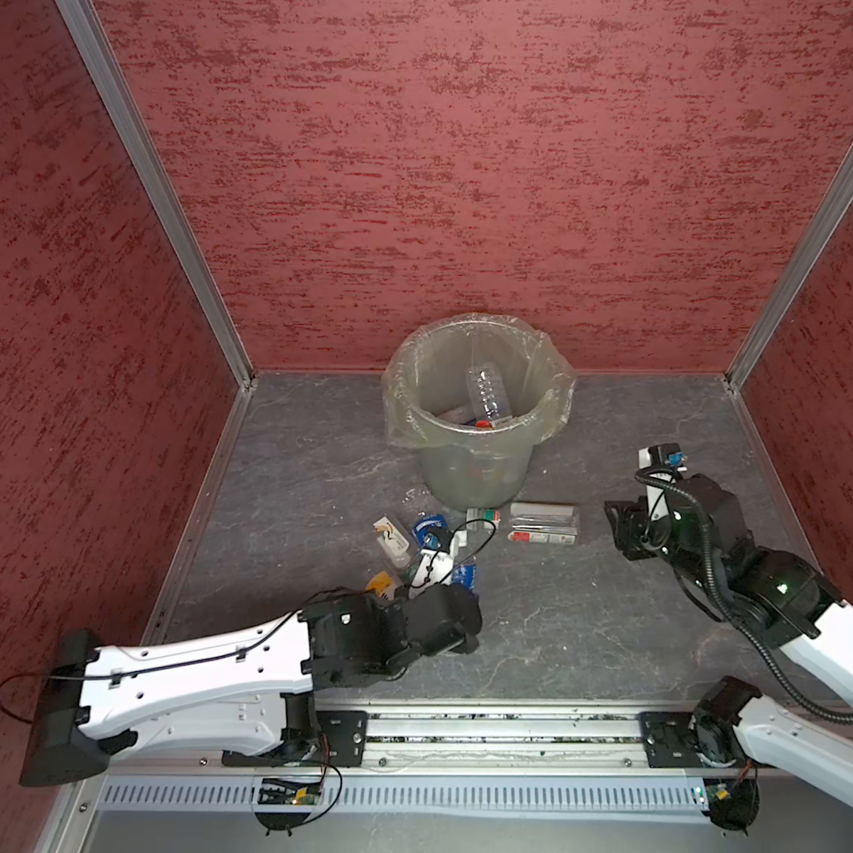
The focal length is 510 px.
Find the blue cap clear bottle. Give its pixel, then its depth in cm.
(486, 383), 99.9 cm
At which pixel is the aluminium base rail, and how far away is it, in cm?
(416, 744), 76.5 cm
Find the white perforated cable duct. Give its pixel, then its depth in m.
(350, 801), 0.716 m
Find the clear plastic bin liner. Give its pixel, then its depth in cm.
(507, 389), 98.2 cm
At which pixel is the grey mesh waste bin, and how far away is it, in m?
(507, 389), 0.982 m
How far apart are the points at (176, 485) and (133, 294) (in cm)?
36.7
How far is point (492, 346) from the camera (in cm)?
95.2
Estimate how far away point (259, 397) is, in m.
1.214
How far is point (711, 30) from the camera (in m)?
0.731
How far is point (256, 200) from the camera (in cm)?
93.8
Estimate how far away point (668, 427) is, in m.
1.146
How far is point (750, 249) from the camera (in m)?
1.012
